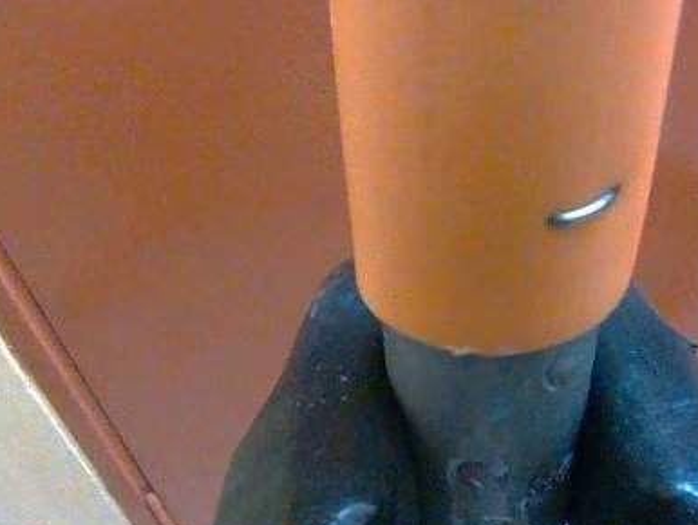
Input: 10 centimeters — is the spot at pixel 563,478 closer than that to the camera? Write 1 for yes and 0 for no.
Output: 1
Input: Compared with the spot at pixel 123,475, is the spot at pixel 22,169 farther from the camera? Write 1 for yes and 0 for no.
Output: 0
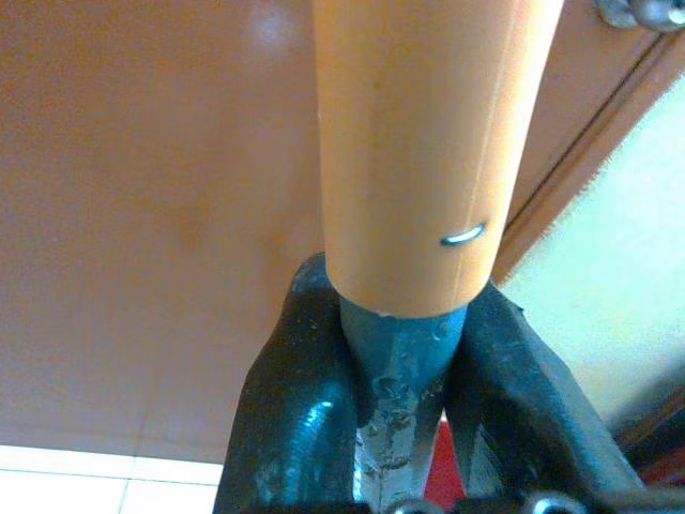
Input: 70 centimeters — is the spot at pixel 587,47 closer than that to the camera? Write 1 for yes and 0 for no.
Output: 1
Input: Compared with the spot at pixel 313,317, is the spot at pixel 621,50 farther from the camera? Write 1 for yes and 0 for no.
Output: 1
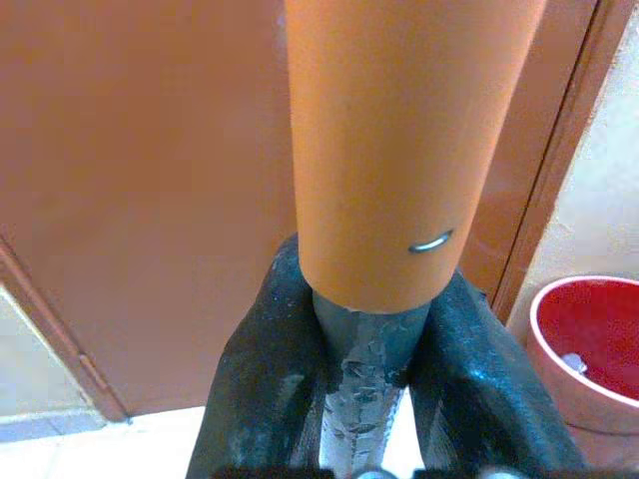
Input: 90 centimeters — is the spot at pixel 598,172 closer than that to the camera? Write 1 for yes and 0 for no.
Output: 1
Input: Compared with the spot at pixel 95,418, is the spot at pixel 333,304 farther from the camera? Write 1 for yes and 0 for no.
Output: 0
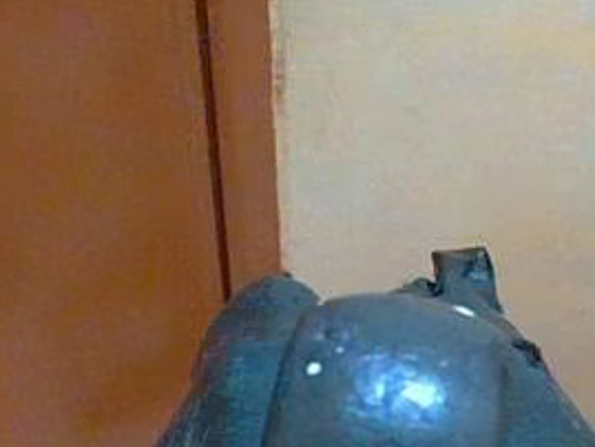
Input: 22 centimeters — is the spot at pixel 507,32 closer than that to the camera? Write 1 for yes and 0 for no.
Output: 0
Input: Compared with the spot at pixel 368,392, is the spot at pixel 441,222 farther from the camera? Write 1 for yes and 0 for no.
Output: 1
